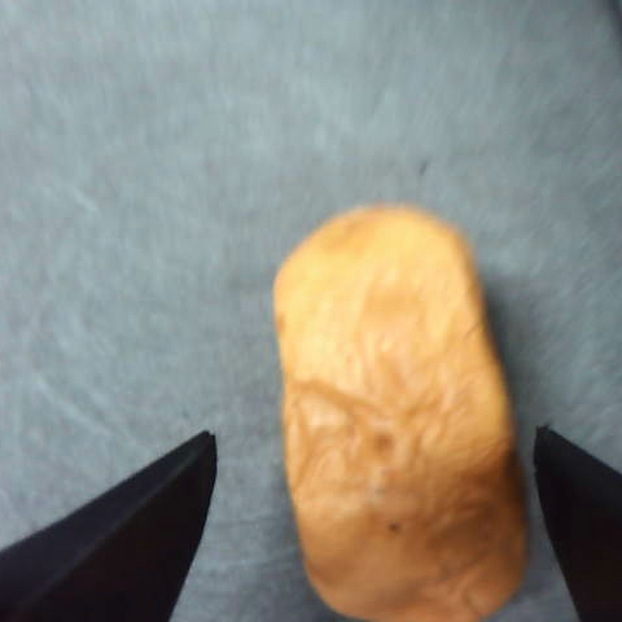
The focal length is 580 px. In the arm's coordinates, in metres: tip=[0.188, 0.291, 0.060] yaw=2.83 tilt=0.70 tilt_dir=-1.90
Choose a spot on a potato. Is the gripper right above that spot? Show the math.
Potato: at (403, 467)
Spot straight below the gripper: (379, 449)
Offset right in the picture ≈ 0.003 m
Offset up in the picture ≈ -0.004 m
Picture right, in the arm's axes = (cos(yaw), sin(yaw)) = (cos(2.83), sin(2.83)) = (-0.952, 0.307)
Picture up, in the arm's axes = (-sin(yaw), cos(yaw)) = (-0.307, -0.952)
Move = offset right · picture right + offset up · picture up = 0.003 · (-0.952, 0.307) + (-0.004) · (-0.307, -0.952) = (-0.002, 0.005) m
Target = tip + move = (0.188, 0.291) + (-0.002, 0.005) = (0.186, 0.296) m
Distance to move = √((-0.002)² + 0.005²) = 0.005 m
Lined up (within 0.02 m)? 0.005 < 0.02, so yes
